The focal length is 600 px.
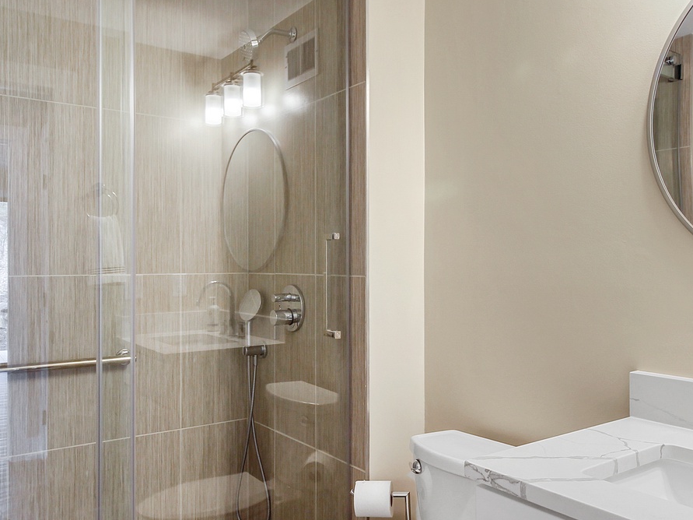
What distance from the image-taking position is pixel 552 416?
169 centimetres

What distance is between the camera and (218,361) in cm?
180

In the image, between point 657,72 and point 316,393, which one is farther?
point 316,393

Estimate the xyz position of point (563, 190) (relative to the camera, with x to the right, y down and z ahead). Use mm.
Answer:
(596, -189, 1674)

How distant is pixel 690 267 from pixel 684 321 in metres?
0.12

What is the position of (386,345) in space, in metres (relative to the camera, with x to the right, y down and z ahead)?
(0.14, 0.30, 2.07)

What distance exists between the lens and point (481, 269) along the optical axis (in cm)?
193

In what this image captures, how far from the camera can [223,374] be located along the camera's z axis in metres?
1.81

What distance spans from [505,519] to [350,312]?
1109 millimetres

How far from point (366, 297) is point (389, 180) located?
0.41 meters

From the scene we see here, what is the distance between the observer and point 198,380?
1.76m

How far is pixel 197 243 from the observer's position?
5.73 ft

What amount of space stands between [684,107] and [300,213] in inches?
43.5

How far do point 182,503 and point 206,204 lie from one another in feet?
2.83

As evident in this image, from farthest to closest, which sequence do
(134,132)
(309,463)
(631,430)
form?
(309,463), (134,132), (631,430)

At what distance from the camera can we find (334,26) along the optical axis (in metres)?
2.08

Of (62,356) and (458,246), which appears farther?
(458,246)

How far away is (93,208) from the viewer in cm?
157

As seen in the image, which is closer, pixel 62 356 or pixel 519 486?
pixel 519 486

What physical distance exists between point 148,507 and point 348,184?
118 centimetres

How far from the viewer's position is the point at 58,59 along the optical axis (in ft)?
5.07

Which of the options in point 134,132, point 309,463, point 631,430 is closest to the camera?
point 631,430

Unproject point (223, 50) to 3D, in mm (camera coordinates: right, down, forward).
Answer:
(-365, -618, 1811)
